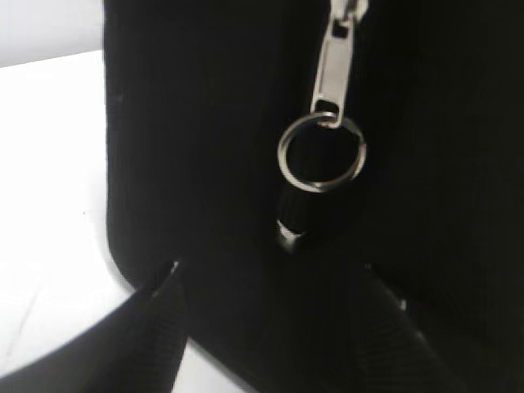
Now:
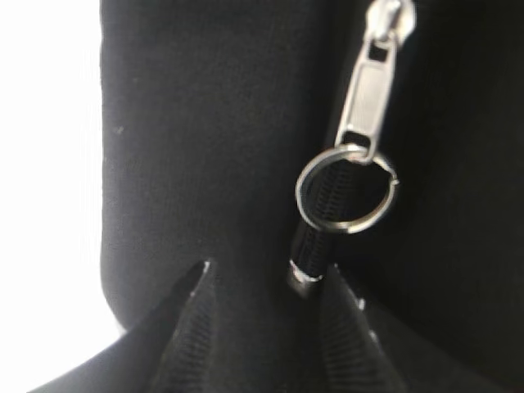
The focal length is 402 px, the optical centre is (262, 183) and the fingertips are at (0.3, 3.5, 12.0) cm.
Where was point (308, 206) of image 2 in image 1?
[290, 169]
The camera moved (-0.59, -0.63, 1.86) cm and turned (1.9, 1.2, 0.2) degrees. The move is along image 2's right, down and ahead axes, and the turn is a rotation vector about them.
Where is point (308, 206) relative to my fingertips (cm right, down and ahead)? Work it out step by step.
In image 1: (290, 169)
Lens distortion: small
Corrected for the turn = (290, 169) rotated by (-1.9, -1.2, -0.2) degrees = (282, 182)
Shift in x = 282 − 308 = -26 px
Pixels from centre = 282 − 262 = 20 px
Depth = (focal length × move right − pixels from centre × move ahead) ÷ shift = (402 × (-0.59) − 20 × 1.86) ÷ (-26) = (-237.18 − 37.2) ÷ (-26) = -274.38 ÷ (-26) = 10.6 cm
Right of the camera = (x − centre x) × depth ÷ focal length = (308 − 262) × 10.6 ÷ 402 = 1.2 cm
Down from the camera = (y − centre y) × depth ÷ focal length = (206 − 183) × 10.6 ÷ 402 = 0.6 cm
From the fingertips = (right, down, depth) − fingertips = (1.2, 0.6, 10.6) − (0.3, 3.5, 12.0) = (0.9, -2.9, -1.4) cm
Between the fingers? no
